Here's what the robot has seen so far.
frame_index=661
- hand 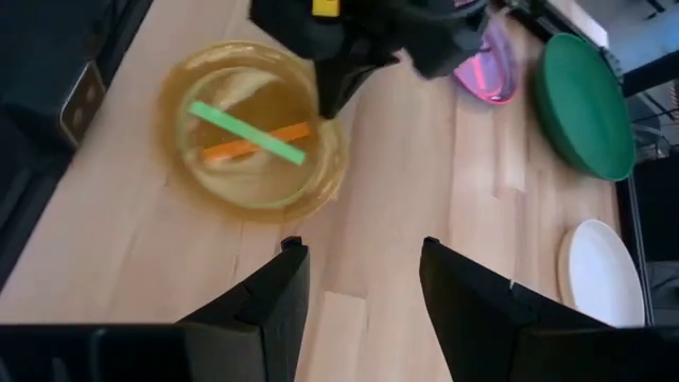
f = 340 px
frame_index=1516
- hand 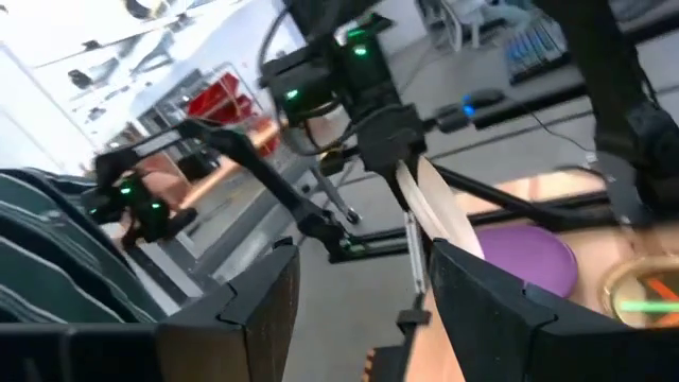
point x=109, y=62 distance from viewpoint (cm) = 359
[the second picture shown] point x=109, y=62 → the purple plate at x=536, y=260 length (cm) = 434
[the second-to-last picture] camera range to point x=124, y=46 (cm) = 26
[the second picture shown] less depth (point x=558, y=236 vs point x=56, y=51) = point x=558, y=236
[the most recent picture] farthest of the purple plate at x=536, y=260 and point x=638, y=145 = purple plate at x=536, y=260
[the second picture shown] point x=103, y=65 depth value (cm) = 355
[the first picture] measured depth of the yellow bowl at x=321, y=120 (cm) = 33
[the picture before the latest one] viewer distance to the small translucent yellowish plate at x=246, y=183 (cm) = 28
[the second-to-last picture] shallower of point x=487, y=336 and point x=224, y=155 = point x=487, y=336
